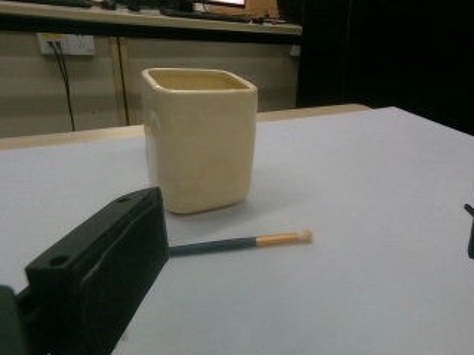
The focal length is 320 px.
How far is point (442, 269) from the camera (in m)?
0.26
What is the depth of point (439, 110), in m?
1.22
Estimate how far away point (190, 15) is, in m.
1.55
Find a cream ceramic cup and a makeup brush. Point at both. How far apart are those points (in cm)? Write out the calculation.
Cream ceramic cup: at (199, 101), depth ~ 23.3 cm
Makeup brush: at (271, 240), depth ~ 26.0 cm
Gap in the image plane ~ 11.8 cm
Depth gap = 26.0 - 23.3 = 2.7 cm
Straight-line distance = sqrt(gap in the image plane**2 + depth gap**2) = sqrt(11.8**2 + 2.7**2) = 12.1 cm
